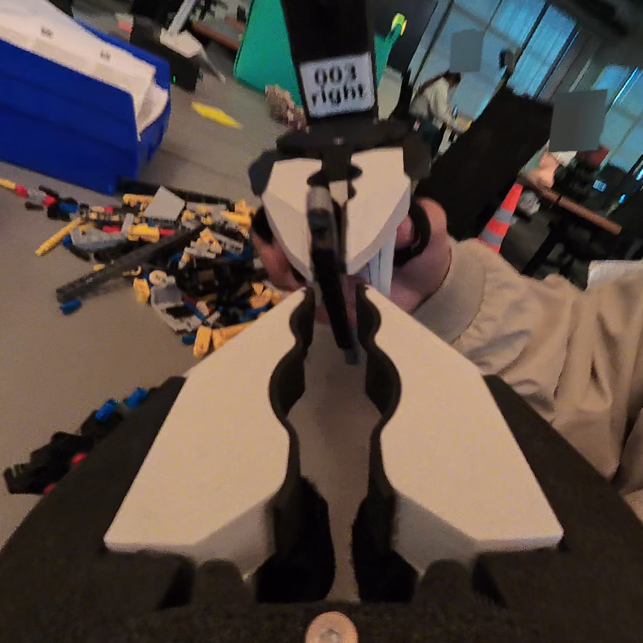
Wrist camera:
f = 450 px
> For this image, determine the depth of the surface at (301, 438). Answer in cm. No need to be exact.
About 29 cm.
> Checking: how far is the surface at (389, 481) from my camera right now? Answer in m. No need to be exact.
Maybe 0.07 m.
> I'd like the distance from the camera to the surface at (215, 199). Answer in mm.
I'd say 489 mm.
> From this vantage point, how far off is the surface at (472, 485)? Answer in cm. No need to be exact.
I'd estimate 7 cm.
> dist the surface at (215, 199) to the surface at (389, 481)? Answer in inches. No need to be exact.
About 18 in.
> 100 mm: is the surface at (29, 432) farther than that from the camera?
Yes
